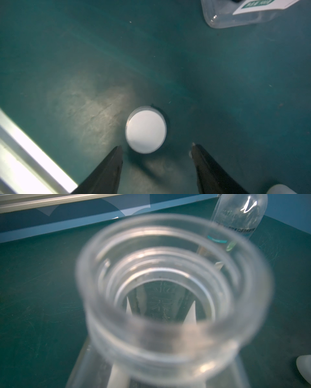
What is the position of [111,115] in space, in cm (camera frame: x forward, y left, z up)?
(11.3, 4.5, -2.4)

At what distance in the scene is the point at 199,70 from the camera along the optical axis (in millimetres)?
124

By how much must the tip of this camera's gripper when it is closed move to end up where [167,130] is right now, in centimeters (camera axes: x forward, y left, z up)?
(2.3, -1.3, 1.0)

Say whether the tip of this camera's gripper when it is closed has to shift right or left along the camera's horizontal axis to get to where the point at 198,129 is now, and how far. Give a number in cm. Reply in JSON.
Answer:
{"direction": "right", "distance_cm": 4.7}

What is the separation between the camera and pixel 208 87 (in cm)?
12.4

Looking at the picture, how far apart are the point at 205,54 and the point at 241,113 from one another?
7.7 centimetres

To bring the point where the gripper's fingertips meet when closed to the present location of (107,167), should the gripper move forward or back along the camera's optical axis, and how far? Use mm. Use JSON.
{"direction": "back", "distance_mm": 27}

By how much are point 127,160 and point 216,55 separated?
14.6 cm

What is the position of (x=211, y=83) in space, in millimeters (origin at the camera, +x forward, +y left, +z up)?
(125, -64, 9)

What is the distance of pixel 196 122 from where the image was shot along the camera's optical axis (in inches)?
4.78

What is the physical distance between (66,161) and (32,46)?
11.1cm

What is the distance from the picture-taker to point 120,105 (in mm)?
114

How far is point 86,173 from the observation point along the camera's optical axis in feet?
0.356

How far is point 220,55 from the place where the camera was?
0.425ft

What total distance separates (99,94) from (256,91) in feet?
0.593

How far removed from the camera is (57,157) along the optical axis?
0.107 meters

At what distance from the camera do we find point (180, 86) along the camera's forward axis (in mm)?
121

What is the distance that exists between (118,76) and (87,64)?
0.110 feet

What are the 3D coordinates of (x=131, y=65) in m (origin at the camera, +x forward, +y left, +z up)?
(0.116, 0.026, 0.025)

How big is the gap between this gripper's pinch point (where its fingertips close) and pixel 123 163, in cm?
4.2

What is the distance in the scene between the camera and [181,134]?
4.70 inches
